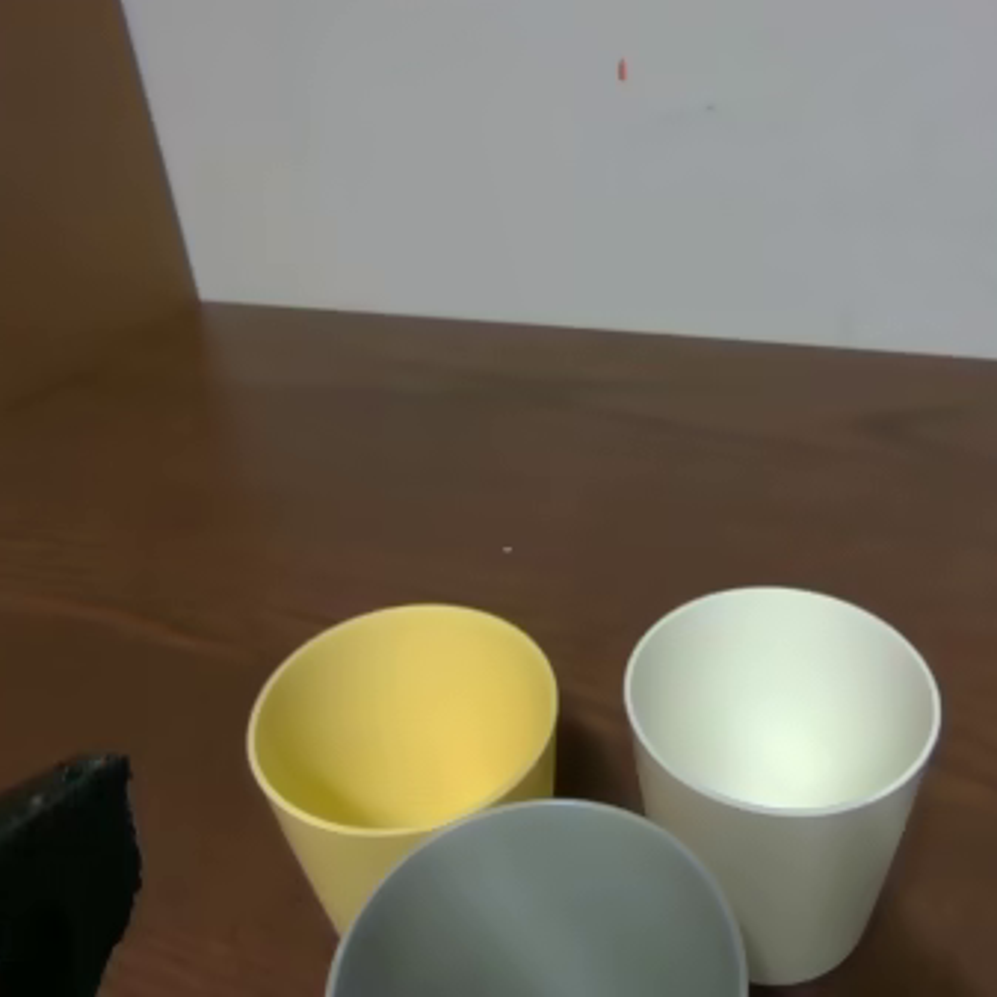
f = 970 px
- Say the move that gets the fingers lined up with the grey cup. Answer in meters.
- left by 0.010 m, down by 0.121 m
- Estimate how far from the lens the grey cup is. Answer in meters.
- approx. 0.225 m
